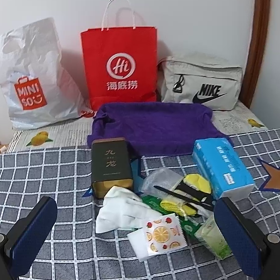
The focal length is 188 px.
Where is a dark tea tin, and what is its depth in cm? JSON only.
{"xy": [111, 168], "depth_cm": 35.2}
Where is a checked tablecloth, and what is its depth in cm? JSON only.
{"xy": [84, 268], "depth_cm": 25.5}
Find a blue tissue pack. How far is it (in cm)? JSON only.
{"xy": [223, 166], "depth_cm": 35.8}
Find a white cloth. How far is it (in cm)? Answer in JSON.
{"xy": [122, 209], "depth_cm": 30.4}
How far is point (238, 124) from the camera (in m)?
0.585
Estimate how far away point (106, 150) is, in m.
0.389
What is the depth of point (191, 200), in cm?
33.0
